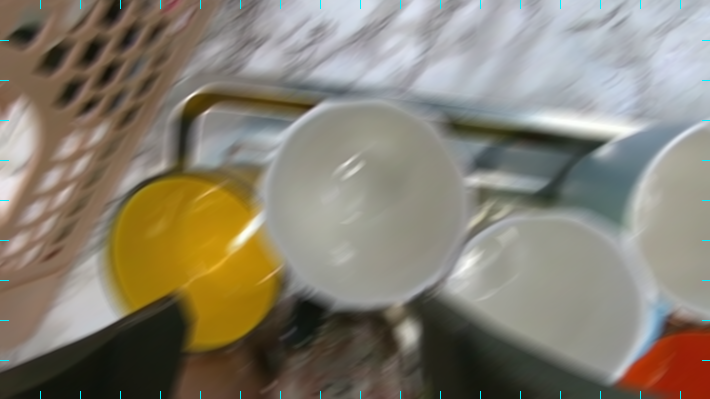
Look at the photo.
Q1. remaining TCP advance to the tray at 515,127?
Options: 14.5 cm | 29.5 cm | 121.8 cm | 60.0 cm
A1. 14.5 cm

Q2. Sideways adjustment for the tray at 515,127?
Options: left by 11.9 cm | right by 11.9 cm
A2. right by 11.9 cm

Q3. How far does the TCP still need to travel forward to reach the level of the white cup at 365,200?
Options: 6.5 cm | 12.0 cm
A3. 12.0 cm

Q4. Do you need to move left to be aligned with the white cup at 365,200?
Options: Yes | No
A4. No

